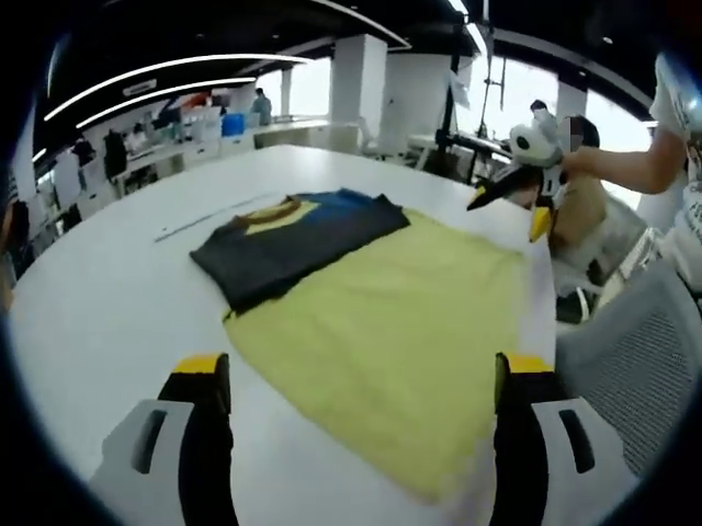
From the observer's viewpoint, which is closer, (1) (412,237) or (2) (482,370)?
(2) (482,370)

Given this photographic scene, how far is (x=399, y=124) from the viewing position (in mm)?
3926

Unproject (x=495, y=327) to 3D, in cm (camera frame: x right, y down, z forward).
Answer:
(14.3, 7.3, 21.2)

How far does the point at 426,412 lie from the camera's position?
5.66 inches

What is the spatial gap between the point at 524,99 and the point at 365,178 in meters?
4.217

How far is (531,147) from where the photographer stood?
0.243m

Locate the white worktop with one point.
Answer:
(99, 318)

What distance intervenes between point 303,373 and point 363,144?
3506mm

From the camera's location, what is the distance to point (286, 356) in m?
0.181

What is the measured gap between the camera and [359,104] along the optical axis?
11.024ft

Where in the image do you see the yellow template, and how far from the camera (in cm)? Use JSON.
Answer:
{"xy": [406, 329], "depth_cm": 21.5}

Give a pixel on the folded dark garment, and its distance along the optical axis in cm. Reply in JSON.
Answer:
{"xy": [286, 237], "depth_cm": 31.0}

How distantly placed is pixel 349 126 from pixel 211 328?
135.53 inches

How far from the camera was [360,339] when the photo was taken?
0.670ft

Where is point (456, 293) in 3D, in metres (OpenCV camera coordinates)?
(0.113, 0.040, 0.257)

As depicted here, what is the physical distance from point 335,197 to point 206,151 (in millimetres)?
2078

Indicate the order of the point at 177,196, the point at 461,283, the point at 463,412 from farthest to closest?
1. the point at 177,196
2. the point at 461,283
3. the point at 463,412

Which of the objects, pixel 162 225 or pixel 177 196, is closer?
pixel 162 225

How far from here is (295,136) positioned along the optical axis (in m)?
2.501

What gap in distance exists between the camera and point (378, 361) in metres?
0.185
